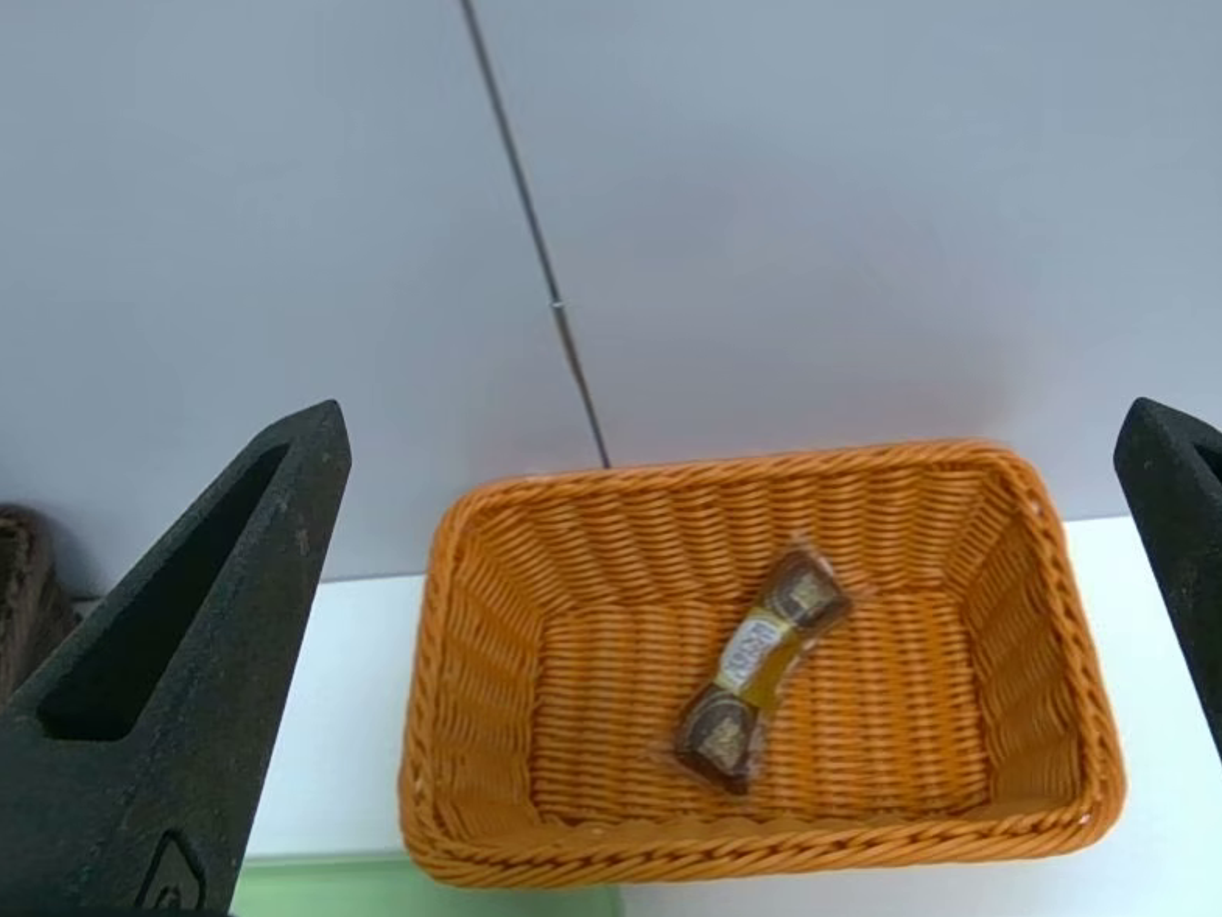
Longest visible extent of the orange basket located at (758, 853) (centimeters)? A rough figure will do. 30 cm or so.
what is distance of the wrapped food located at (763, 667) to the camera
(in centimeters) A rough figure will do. Looks like 48 cm.
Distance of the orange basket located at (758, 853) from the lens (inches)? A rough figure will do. It's roughly 15 in from the lens.
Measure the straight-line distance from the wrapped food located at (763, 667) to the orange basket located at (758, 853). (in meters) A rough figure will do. That's roughly 0.10 m.
